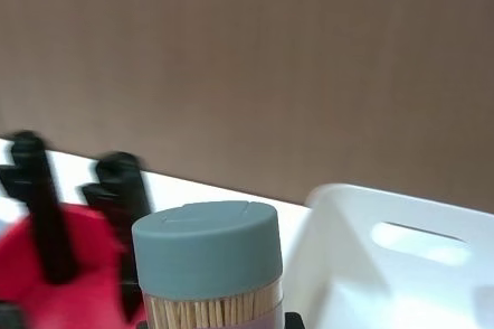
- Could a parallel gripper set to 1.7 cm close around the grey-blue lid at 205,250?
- no
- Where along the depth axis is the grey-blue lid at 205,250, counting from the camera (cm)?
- Looks like 11.8 cm.
